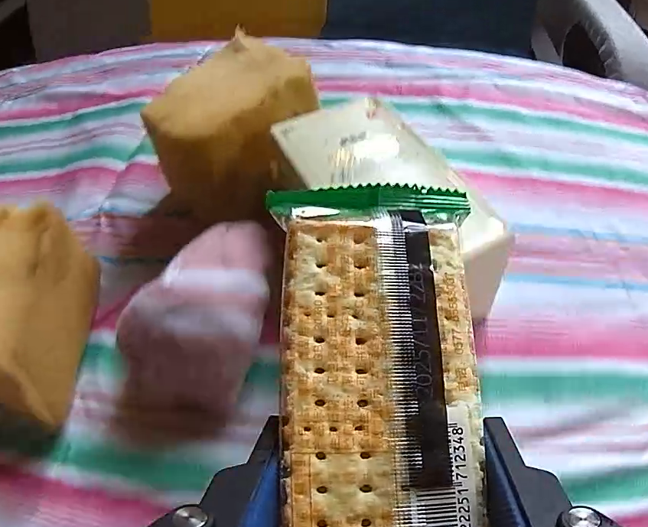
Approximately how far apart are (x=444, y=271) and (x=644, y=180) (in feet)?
0.653

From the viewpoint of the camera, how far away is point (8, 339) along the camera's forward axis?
134 mm

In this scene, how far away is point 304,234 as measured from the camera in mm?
124

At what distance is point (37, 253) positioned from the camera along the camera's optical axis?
0.507 ft

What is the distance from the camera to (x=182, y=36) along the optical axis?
33.49 inches

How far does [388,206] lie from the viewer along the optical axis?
0.131 metres

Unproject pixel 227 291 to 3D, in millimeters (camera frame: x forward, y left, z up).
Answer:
(153, 32, -9)

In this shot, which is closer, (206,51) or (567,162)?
(567,162)

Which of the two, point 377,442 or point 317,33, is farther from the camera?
point 317,33

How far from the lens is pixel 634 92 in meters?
0.294

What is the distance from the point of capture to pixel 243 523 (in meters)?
0.073

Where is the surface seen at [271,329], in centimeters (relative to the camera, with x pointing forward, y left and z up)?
(18.5, 2.1, -2.6)

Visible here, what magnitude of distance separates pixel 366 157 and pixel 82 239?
0.155 m

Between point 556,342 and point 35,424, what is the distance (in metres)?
0.217

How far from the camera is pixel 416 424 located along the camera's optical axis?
0.316 ft

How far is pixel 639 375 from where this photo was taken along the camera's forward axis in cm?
15.6

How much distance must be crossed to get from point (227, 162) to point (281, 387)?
0.384 feet

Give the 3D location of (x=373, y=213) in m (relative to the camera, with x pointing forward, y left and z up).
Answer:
(0.129, -0.014, 0.014)

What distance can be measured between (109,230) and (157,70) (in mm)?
169

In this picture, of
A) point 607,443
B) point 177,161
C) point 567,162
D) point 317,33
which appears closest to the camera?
point 607,443

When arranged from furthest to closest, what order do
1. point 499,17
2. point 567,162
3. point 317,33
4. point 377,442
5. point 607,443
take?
point 317,33
point 499,17
point 567,162
point 607,443
point 377,442

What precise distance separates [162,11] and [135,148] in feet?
2.426

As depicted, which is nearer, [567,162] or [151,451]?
[151,451]
